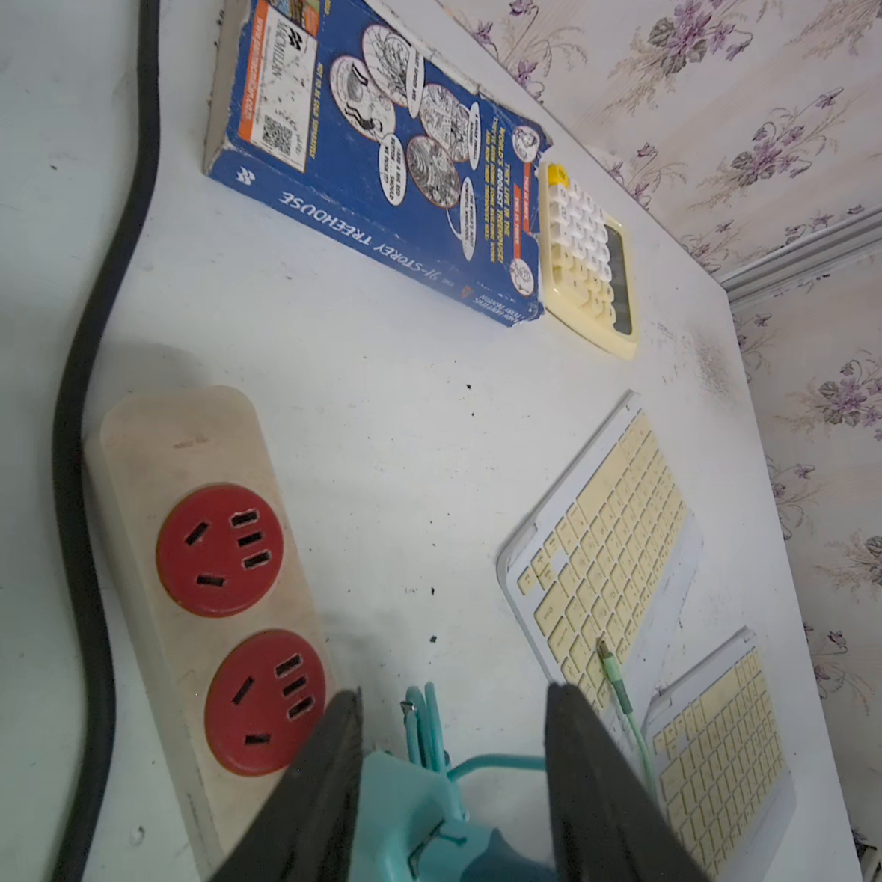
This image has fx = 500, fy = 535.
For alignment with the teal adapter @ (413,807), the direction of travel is left.
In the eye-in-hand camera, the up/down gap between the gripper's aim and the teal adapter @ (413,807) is 0.046 m down.
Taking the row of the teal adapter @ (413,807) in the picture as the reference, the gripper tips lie above it.
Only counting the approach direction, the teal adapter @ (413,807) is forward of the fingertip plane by 0.008 m.
